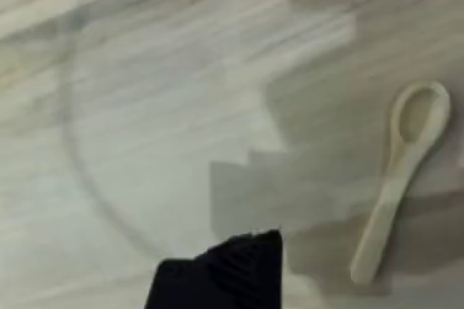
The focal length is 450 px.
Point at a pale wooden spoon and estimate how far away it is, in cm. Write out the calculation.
Position in the image: (411, 148)
Opposite edges: (357, 246), (436, 82)
Span in pixels = sqrt((436 - 357)^2 + (246 - 82)^2) = 182 px
Real span ≈ 9.2 cm
Distance = focal length * real span / span in pixels = 450 * 9.2 / 182 = 22.7 cm
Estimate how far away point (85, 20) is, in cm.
21.1
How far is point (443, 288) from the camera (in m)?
0.252
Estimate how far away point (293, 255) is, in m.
0.251
